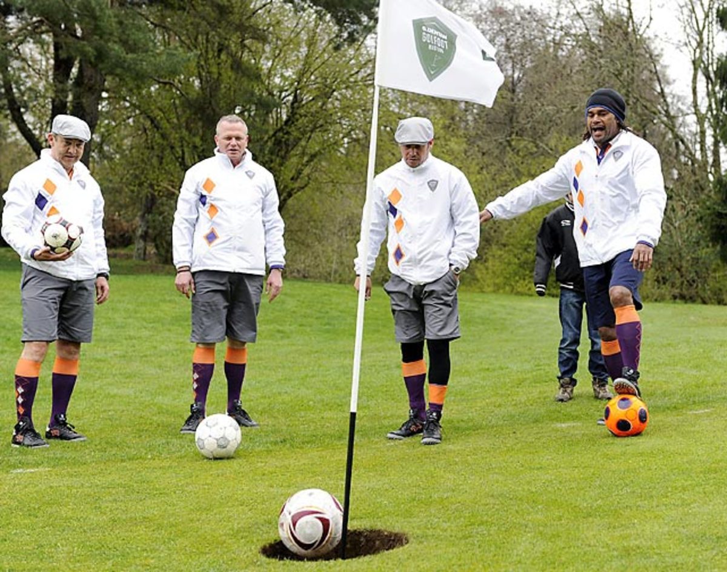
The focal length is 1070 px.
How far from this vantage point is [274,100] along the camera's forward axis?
110ft

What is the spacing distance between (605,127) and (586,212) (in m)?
0.59

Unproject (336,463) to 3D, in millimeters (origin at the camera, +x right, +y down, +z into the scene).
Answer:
(-165, 1086, 6539)

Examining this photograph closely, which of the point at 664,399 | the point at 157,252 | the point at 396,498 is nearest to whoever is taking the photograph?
the point at 396,498

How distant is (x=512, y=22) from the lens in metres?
39.0

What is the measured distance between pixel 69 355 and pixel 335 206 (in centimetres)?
3139

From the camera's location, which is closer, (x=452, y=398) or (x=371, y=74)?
(x=452, y=398)

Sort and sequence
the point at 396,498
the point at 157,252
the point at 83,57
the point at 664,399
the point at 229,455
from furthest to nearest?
1. the point at 157,252
2. the point at 83,57
3. the point at 664,399
4. the point at 229,455
5. the point at 396,498

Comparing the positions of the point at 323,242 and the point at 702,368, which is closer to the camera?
the point at 702,368

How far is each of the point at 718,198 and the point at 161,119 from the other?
1928 centimetres

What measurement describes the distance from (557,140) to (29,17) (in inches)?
734

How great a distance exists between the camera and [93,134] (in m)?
33.4

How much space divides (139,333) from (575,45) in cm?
2109

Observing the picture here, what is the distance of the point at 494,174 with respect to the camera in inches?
1545

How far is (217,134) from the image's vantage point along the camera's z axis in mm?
8367

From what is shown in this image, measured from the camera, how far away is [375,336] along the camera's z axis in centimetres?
2048

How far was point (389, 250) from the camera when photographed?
25.0ft

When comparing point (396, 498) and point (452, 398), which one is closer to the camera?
point (396, 498)

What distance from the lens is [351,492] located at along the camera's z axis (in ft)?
18.1

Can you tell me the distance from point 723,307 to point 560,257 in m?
20.3

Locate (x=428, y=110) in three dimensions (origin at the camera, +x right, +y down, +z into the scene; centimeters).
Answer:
(235, -634, 3853)

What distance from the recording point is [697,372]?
11117mm

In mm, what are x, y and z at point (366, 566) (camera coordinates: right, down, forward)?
(11, 1110, 4227)
